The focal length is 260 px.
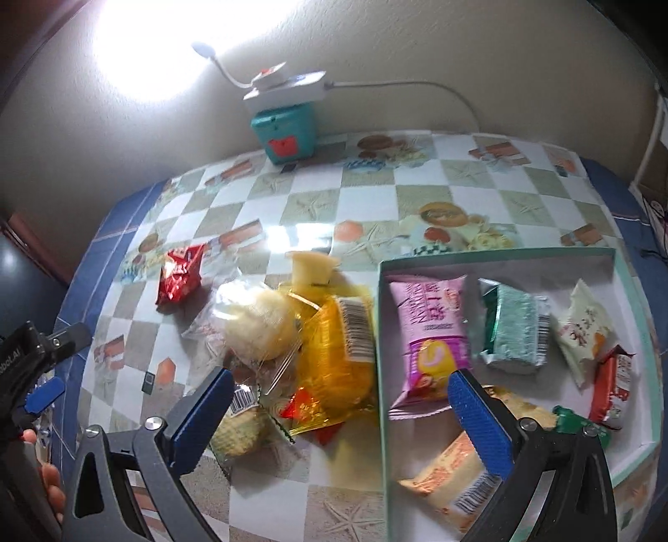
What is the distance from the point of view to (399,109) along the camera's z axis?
31.7 centimetres

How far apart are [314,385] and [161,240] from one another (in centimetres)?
34.2

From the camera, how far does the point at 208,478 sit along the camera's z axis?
16.0 centimetres

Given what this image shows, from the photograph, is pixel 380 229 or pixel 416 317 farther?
pixel 380 229

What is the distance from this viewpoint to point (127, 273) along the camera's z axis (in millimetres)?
311

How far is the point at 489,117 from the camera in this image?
0.293 metres

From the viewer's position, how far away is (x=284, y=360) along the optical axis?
0.633 feet

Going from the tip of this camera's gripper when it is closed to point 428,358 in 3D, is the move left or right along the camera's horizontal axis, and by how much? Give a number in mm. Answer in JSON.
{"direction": "right", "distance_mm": 54}

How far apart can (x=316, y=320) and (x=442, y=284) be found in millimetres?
95

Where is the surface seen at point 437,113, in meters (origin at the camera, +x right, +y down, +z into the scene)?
(0.157, -0.287, 0.311)

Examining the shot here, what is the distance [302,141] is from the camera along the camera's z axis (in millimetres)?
322

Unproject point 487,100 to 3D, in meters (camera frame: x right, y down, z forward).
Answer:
(0.235, -0.307, 0.268)

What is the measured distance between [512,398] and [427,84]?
0.407 m

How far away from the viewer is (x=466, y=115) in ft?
0.992

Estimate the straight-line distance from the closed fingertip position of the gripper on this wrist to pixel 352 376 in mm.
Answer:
28

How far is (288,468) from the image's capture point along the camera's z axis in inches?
6.37

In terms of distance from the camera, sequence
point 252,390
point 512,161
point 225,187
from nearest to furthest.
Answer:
1. point 252,390
2. point 512,161
3. point 225,187

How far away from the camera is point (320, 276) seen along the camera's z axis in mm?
211

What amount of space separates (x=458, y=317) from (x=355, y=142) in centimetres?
32.0

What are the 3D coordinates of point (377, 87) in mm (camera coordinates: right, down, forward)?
(58, -309, 290)

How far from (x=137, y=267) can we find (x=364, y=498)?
1.376 ft

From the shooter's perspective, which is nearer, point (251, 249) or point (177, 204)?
point (251, 249)

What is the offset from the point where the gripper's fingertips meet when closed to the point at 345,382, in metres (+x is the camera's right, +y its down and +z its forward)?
(0.003, 0.018, 0.022)

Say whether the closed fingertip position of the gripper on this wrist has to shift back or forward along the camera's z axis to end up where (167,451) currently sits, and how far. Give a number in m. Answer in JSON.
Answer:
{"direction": "back", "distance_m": 0.075}

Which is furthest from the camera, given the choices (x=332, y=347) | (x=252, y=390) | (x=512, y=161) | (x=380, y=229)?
(x=512, y=161)

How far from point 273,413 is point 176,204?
1.290 ft

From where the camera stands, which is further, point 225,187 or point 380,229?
point 225,187
